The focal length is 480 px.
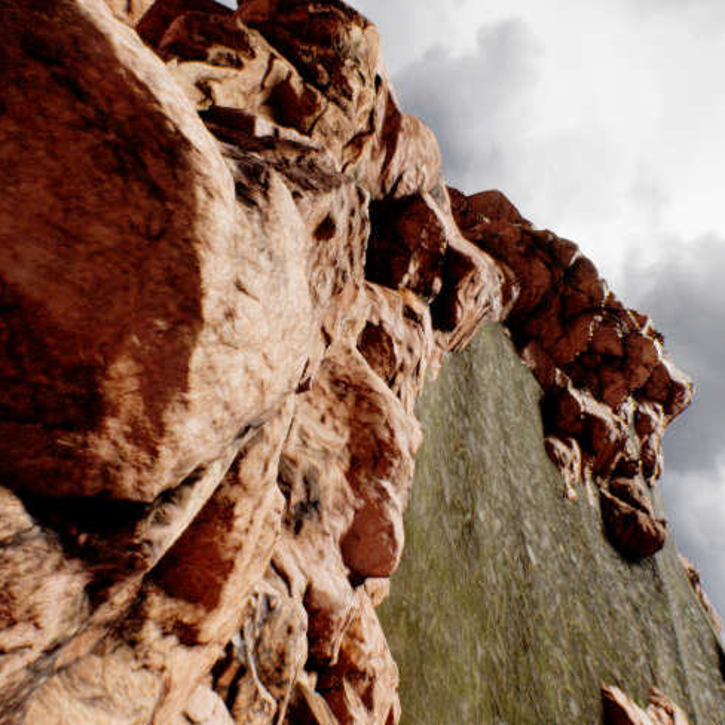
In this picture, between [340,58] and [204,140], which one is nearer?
[204,140]

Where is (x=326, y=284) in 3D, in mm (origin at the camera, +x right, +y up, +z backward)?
(-829, 1830, -10870)

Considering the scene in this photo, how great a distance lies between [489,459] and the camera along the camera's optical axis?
3288 centimetres

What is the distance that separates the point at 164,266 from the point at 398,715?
68.2ft

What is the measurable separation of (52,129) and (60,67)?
51cm

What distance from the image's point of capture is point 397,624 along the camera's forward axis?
20137 millimetres

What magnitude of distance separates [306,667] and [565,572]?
2988cm

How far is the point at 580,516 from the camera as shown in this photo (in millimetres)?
44516

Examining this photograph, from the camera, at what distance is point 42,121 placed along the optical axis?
10.8 ft

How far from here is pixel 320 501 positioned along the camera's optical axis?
14349 millimetres

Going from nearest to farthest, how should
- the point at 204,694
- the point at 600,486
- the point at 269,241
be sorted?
the point at 269,241 < the point at 204,694 < the point at 600,486

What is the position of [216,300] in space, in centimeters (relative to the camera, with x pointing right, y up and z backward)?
(-115, 50, -375)

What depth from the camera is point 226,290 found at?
3820 mm

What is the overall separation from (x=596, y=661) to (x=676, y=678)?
562 inches

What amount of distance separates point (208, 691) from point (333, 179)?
10.7m

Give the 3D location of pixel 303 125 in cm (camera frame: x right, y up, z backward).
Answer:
(-188, 768, -1486)

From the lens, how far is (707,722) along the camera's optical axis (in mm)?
53418

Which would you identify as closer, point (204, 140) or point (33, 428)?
point (33, 428)

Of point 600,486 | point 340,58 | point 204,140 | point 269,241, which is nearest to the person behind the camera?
point 204,140

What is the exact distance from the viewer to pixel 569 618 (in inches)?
1381

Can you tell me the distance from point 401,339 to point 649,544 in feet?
140

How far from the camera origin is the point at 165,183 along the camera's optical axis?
3.49 metres
